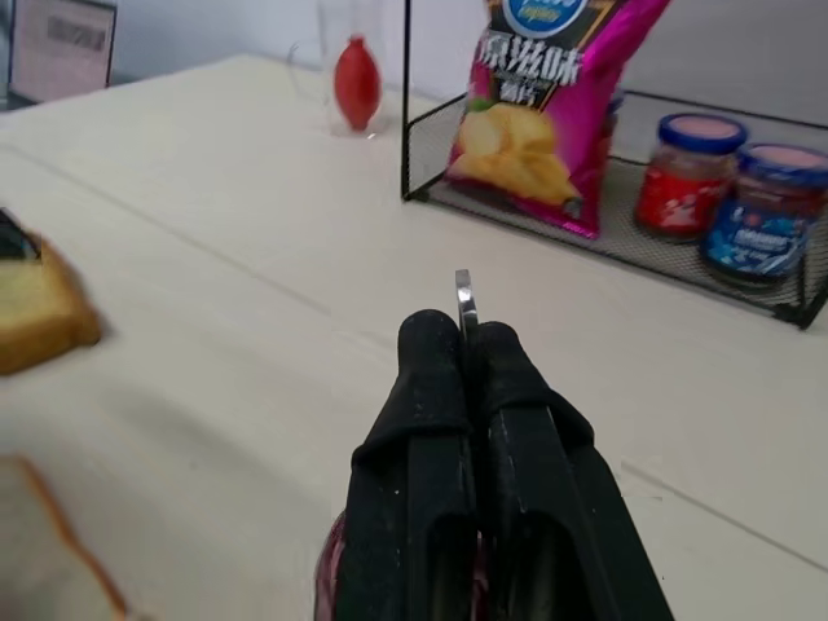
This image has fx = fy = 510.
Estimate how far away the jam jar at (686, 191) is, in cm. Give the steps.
Physical span ≈ 8.9 cm
Endpoints: (673, 239), (707, 116)
Span in the image = √((707 − 673)² + (239 − 116)²) = 128 px
Depth = focal length × physical span ÷ span in the image = 510 × 8.9 ÷ 128 = 35.5 cm
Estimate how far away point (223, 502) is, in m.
0.215
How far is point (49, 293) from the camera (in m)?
0.290
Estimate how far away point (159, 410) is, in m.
0.252
